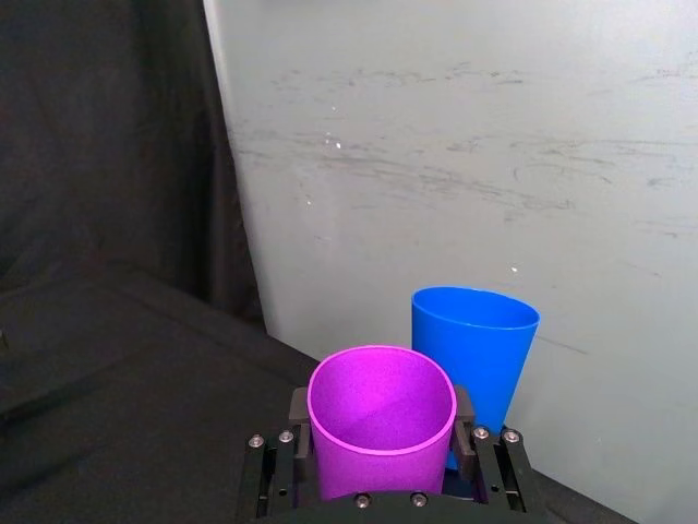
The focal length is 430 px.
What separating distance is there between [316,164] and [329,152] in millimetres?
42

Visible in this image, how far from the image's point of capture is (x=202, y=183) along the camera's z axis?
87.2 centimetres

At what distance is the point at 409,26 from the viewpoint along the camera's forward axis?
0.566m

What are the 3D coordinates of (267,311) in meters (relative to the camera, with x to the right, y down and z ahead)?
(-0.198, 0.120, 1.058)

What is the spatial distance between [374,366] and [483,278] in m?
0.483

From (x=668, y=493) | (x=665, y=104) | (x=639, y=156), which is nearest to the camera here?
(x=665, y=104)

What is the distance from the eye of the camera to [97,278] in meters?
0.704

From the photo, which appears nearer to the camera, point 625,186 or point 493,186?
point 625,186

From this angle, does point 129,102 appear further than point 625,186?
Yes

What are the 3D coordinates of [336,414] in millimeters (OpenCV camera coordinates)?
(-5, 60, 171)

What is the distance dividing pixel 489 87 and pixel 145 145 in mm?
590

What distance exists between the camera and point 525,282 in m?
0.575

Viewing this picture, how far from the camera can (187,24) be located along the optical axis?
777 millimetres

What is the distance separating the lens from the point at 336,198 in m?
0.768

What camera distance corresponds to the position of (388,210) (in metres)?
0.694

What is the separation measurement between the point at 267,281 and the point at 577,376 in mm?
674

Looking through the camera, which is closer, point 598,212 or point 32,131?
point 598,212

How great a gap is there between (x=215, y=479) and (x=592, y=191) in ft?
1.576

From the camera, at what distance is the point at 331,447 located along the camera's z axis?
0.136m

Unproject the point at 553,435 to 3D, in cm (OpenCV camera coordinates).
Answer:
(30.2, 25.3, 62.6)

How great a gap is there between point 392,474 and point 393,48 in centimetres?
59.0

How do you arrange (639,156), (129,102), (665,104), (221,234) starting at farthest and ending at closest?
(221,234)
(129,102)
(639,156)
(665,104)

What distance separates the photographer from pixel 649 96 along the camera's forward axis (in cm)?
42.0
